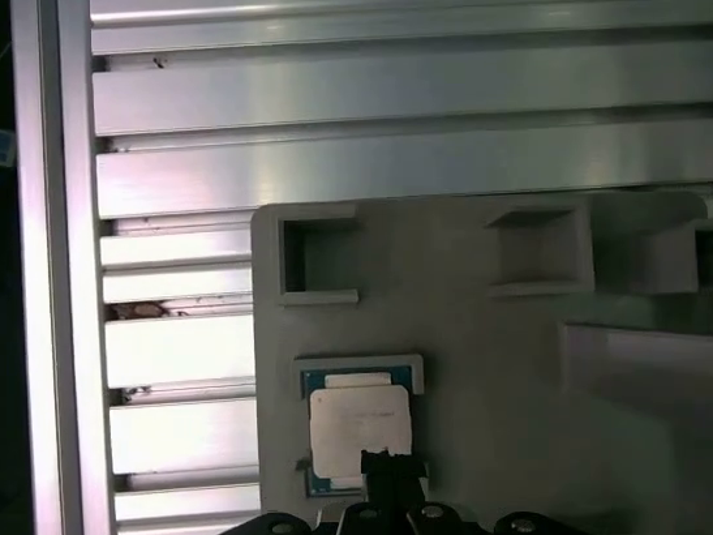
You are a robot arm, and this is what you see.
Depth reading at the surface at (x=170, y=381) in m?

0.241 m or so.

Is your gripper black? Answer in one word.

Yes

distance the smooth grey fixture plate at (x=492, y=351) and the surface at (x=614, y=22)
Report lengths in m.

Around 0.174 m.

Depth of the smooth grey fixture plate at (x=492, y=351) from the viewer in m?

Its depth is about 0.238 m.

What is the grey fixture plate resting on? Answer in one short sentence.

The grey fixture plate is resting on a slotted metal surface.

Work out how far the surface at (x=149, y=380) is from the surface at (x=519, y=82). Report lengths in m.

Straight line: 0.228 m.

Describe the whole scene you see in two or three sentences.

A grey fixture plate with several raised holders lies on a shiny, slotted metal surface. A computer processor with a silver metal lid and a blue-green board sits in one of the holders. The black gripper reaches in from the bottom edge, with its tip over the lower part of the processor.

